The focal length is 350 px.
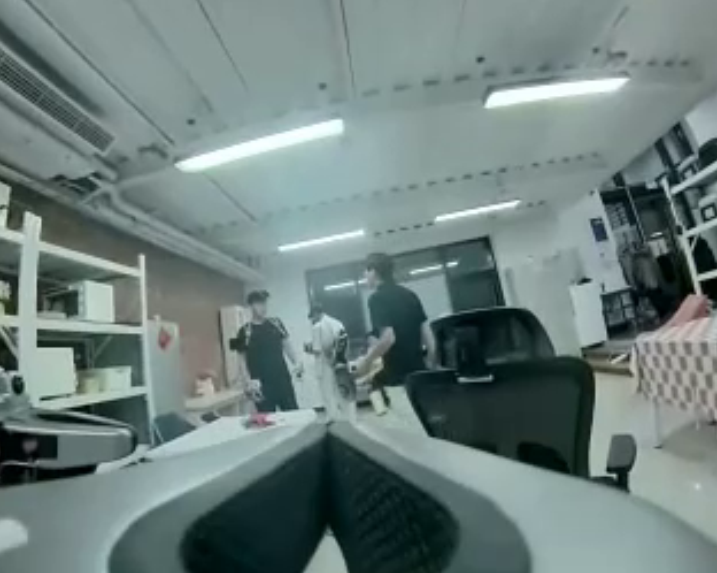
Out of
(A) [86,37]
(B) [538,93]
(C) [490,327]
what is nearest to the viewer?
(C) [490,327]

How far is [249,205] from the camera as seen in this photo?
12.985 ft

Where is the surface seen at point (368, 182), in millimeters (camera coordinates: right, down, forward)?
(132, -1223, 3962)

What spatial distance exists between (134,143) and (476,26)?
2.713 metres

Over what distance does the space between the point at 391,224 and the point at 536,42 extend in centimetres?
330.1

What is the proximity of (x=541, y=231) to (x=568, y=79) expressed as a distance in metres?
3.669

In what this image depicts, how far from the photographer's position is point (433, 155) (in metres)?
3.548

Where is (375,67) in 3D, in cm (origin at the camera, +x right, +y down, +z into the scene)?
(14.0, -151.1, 211.8)

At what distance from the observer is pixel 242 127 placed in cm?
246.0

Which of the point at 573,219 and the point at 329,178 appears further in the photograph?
the point at 573,219

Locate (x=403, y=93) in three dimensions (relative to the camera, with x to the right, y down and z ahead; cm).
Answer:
(36.3, -147.0, 239.4)

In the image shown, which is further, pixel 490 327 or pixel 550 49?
pixel 550 49

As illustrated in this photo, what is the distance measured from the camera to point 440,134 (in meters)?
3.138

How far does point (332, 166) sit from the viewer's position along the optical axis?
3.416 metres

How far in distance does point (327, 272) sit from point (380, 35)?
349.7cm

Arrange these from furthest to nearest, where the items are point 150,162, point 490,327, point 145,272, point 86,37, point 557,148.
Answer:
point 557,148
point 145,272
point 150,162
point 86,37
point 490,327

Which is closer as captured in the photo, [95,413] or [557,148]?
[95,413]

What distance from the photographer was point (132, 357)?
7.320ft

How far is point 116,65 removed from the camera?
5.026 ft

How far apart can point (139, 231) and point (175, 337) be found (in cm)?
117.7

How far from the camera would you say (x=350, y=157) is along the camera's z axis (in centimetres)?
329.1

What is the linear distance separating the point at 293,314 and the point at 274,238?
1158 millimetres

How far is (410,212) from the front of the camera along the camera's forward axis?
486.3cm
